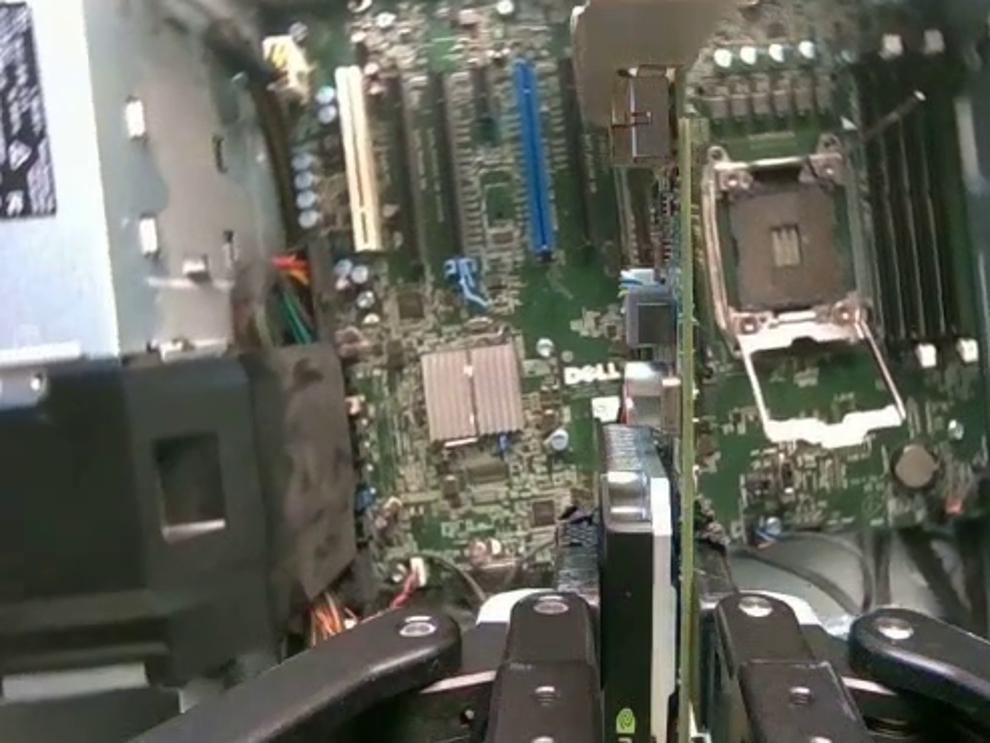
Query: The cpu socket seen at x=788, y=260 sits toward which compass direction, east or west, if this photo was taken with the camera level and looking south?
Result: west
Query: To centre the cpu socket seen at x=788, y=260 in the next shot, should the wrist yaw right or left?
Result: right
